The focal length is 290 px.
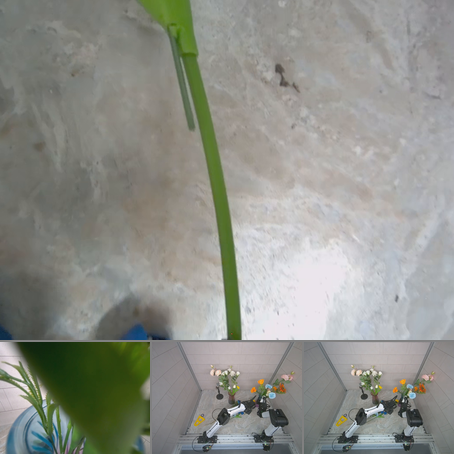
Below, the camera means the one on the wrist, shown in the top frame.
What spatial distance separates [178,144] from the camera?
5.95 inches

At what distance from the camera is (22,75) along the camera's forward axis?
14.9 centimetres

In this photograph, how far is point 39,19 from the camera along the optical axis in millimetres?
148

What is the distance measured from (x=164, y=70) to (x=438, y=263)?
17.6 cm

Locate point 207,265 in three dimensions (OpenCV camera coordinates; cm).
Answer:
(-1.0, 4.8, 15.4)

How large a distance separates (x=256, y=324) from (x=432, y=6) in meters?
0.180

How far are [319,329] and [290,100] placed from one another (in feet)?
0.387

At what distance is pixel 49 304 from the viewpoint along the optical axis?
154mm

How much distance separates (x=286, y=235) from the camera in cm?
15.4

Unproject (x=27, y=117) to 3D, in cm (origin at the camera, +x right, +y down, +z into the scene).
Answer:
(-9.8, -2.4, 15.0)

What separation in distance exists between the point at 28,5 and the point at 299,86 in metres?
0.136

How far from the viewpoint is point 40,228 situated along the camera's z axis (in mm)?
153

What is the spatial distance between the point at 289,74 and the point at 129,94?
80 millimetres

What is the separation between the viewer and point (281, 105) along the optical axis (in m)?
0.151

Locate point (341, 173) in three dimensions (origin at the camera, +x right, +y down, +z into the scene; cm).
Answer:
(6.1, 0.2, 15.2)

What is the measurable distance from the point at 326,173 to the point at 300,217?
26 millimetres

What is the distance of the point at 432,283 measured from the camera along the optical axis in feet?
0.509

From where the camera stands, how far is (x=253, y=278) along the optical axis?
154 mm
